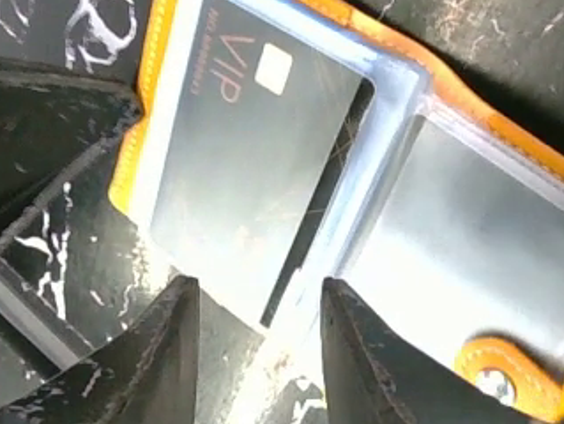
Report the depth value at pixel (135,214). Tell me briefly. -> Relative to the camera, pixel (135,214) sits at a depth of 227 mm.
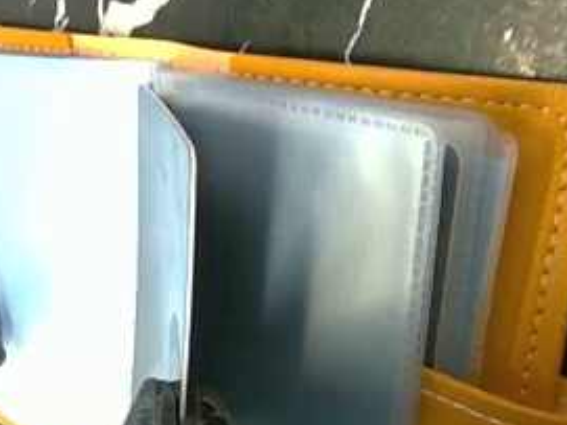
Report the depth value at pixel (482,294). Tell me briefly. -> Relative to the camera, pixel (482,294) sits at a depth of 117 mm.
